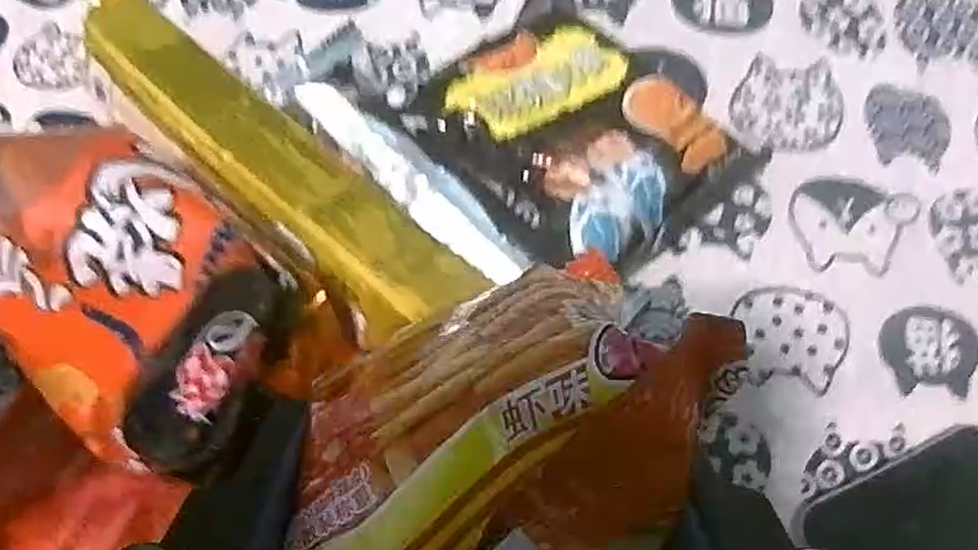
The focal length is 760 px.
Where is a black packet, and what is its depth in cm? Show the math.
Pixel: (587, 142)
Edge pixels: (484, 43), (683, 230)
Size in pixels = sqrt((683 - 484)^2 + (230 - 43)^2) = 273 px
Real size ≈ 8.7 cm
Distance from the camera = focal length * real size / size in pixels = 760 * 8.7 / 273 = 24.2 cm
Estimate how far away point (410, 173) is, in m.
0.23
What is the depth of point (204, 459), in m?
0.13
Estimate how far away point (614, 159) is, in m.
0.22
